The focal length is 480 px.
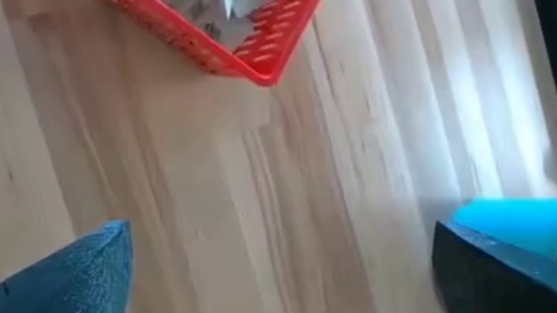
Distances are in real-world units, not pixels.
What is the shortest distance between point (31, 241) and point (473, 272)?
20.5 centimetres

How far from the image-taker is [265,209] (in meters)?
0.286

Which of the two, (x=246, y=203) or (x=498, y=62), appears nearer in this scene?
(x=246, y=203)

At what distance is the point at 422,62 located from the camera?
35.5cm

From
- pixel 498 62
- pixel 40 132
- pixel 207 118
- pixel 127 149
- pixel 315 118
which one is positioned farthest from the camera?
pixel 498 62

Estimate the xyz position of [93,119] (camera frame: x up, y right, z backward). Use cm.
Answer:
(1.9, -9.6, -24.0)

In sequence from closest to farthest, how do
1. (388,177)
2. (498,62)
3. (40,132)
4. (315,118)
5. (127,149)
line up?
(40,132)
(127,149)
(315,118)
(388,177)
(498,62)

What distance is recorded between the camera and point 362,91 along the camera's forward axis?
32.7cm

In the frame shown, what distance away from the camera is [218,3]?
0.777 ft

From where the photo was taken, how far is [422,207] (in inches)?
13.68

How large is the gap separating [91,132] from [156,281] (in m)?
0.086

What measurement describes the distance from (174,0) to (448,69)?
22.4 centimetres

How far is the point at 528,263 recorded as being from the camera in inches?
3.35

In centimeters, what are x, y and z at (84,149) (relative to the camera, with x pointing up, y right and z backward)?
(0.4, -10.0, -23.7)

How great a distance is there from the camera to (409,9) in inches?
13.87

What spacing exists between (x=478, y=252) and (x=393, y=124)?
0.833 ft

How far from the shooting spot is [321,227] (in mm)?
305

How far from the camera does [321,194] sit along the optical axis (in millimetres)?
306

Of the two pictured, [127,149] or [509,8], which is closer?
[127,149]

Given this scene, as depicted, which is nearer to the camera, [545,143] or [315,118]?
[315,118]

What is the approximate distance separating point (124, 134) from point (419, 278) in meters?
0.227

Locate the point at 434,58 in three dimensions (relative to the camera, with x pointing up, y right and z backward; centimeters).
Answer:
(7.3, 11.5, -36.2)

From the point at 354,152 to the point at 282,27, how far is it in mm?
110
